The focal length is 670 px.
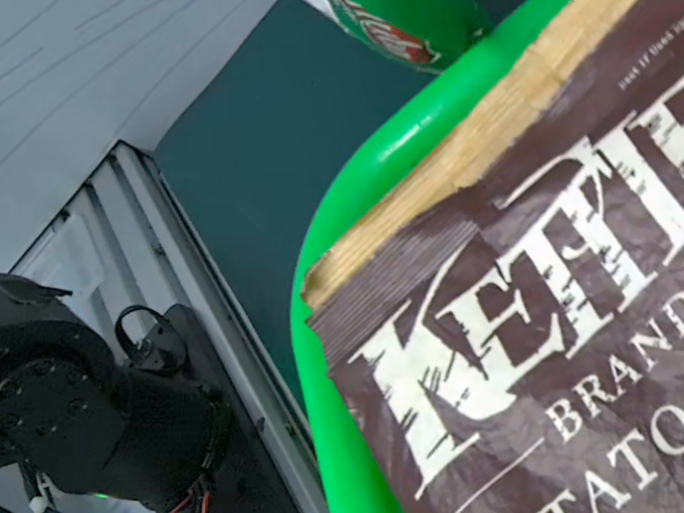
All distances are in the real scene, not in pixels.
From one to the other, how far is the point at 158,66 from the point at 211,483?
0.370 metres

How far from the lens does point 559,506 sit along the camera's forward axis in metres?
0.176

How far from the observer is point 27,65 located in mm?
631

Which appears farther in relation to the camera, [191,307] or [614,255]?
[191,307]

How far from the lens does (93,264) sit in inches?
24.52

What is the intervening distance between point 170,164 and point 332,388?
395 mm

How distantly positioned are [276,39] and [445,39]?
346mm

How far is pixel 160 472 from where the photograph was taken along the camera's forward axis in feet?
1.317

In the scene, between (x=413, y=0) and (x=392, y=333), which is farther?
(x=413, y=0)

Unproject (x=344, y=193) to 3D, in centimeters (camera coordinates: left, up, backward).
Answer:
(-0.4, 2.5, -30.1)

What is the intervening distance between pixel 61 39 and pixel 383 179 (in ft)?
1.369

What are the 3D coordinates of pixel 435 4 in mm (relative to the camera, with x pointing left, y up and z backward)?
(-37, 91, -265)

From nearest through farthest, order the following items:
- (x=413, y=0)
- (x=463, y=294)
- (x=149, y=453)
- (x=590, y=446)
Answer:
(x=590, y=446), (x=463, y=294), (x=413, y=0), (x=149, y=453)

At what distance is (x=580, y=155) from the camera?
201 millimetres

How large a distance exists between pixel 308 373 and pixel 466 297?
0.263ft

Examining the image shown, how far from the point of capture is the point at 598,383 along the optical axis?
17.7cm

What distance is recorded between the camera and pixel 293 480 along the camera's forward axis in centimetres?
39.0

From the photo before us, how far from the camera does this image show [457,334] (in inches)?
8.33

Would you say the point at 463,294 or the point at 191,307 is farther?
the point at 191,307

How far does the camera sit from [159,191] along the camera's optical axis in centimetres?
63.1

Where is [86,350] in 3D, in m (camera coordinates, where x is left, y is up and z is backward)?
(0.108, -0.040, -0.363)

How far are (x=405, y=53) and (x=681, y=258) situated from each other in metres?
0.151

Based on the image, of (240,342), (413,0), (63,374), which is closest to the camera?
(413,0)
